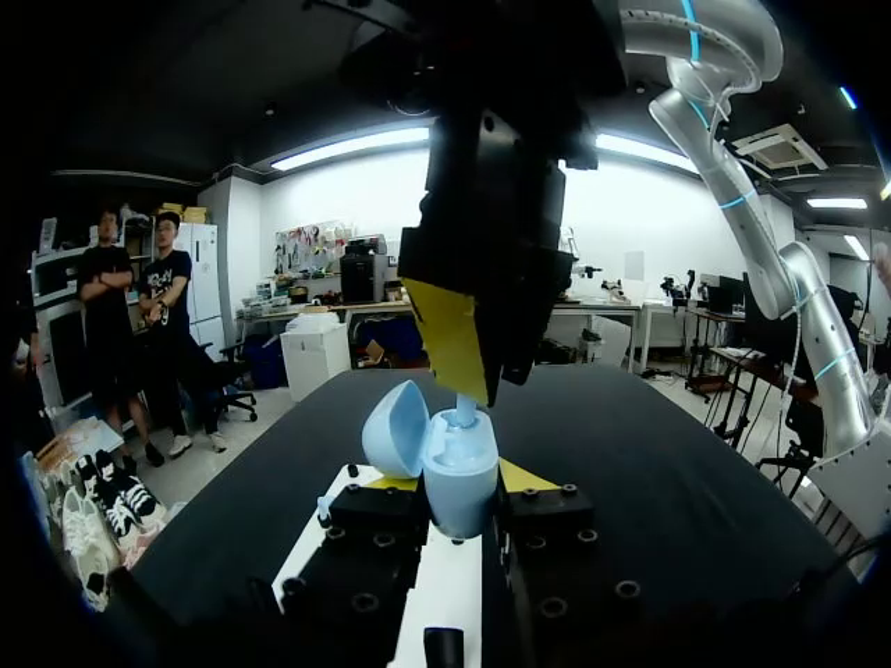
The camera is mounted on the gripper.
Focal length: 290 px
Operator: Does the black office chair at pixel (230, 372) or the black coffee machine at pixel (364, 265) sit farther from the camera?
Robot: The black coffee machine, by depth.
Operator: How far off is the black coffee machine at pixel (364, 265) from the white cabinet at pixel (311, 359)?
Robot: Just about 1025 millimetres.
